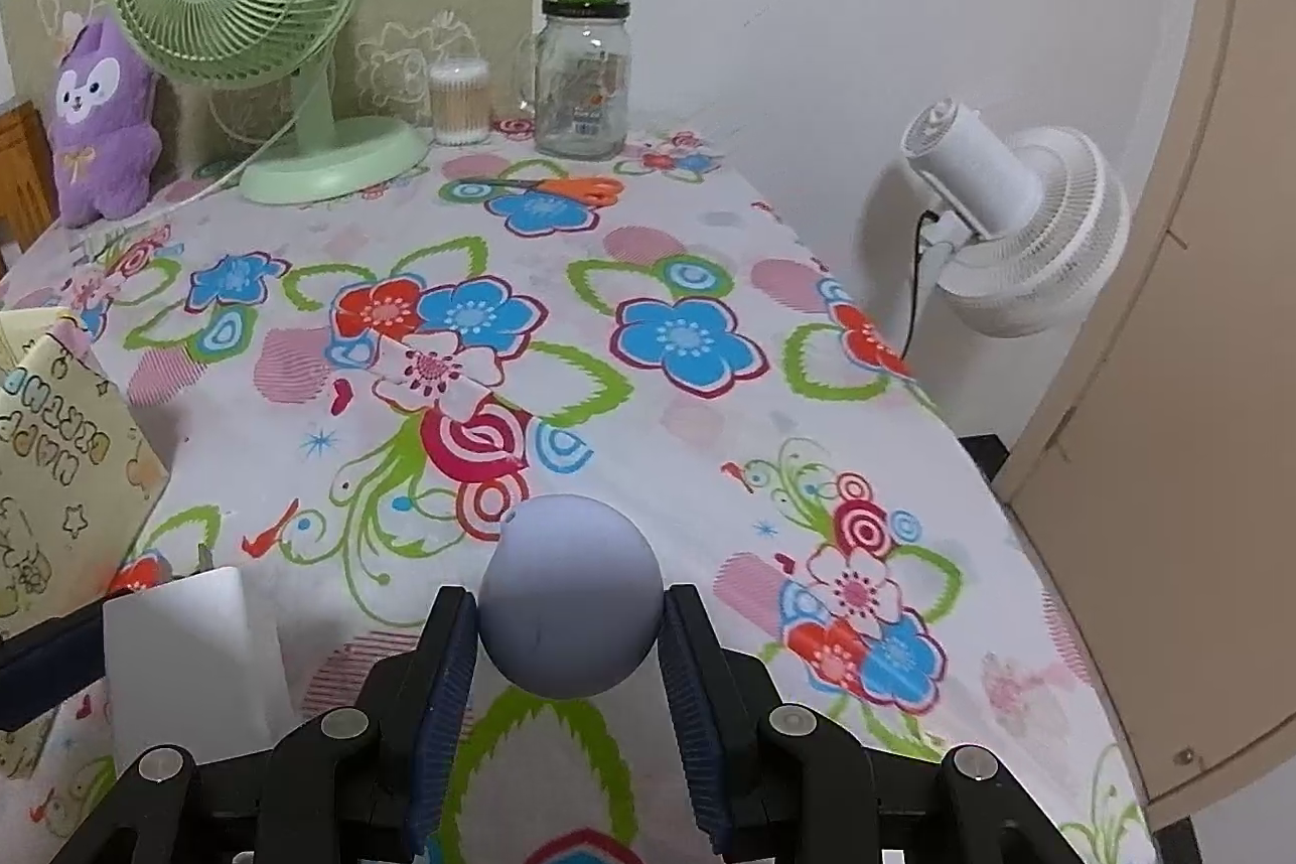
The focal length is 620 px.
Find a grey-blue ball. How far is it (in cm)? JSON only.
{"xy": [568, 601], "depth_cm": 11.4}
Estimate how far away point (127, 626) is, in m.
0.106
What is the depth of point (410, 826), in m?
0.066
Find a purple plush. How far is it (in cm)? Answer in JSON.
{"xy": [104, 137], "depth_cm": 40.3}
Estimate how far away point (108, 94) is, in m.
0.385
